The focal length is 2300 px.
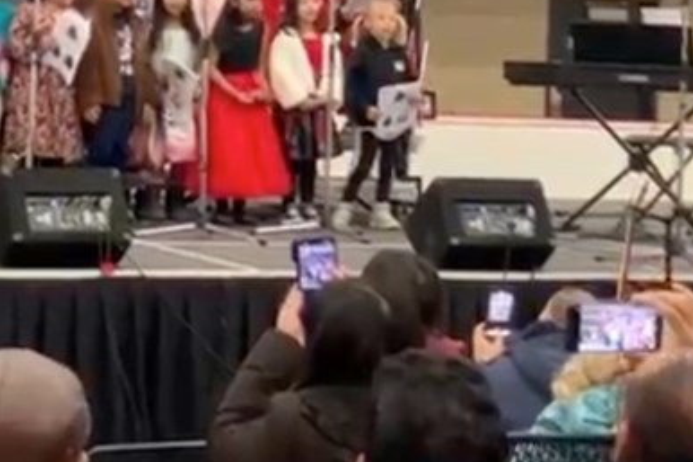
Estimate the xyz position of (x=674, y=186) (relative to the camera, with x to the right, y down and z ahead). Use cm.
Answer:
(131, -18, 925)

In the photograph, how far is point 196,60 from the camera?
29.7 feet

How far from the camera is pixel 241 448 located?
12.0 ft

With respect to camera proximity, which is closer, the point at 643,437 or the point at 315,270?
the point at 643,437

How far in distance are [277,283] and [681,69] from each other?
2807 millimetres

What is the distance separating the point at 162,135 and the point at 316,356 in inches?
217

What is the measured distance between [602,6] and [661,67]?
5.18m

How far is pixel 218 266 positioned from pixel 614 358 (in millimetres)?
3447

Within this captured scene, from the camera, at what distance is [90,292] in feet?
22.8

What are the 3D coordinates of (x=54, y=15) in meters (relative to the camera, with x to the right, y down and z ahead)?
(-1.08, -0.80, 8.50)

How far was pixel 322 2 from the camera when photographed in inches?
362

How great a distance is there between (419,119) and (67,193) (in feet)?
8.72

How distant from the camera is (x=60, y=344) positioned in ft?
22.6

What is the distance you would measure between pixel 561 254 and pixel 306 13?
139cm

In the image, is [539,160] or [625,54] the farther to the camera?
[539,160]

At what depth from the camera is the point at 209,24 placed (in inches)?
362

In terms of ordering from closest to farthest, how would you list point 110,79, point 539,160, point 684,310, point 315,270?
point 684,310 → point 315,270 → point 110,79 → point 539,160

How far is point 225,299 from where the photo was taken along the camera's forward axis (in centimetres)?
709

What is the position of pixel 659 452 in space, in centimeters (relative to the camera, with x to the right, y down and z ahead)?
(40, 28, 295)

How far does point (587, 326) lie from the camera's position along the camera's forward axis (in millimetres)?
3986

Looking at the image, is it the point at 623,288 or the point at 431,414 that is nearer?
the point at 431,414

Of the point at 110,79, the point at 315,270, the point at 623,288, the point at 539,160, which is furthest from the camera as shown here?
the point at 539,160

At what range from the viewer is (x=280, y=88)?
29.8 ft
